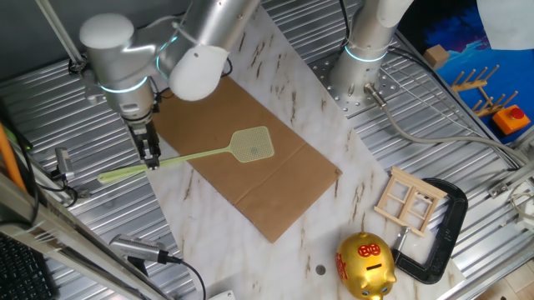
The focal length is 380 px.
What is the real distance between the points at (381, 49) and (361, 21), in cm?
11.0
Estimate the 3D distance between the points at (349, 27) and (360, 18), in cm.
6.6
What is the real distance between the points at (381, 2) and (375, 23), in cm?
7.6
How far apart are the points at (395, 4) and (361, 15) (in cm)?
10.0
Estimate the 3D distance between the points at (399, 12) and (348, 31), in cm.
15.6
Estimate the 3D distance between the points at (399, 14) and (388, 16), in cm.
3.9
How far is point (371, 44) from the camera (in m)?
1.021
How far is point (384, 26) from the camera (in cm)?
96.4
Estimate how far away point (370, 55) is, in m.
1.057
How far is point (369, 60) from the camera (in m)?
1.075
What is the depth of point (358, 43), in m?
1.036
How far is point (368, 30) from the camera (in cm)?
98.6
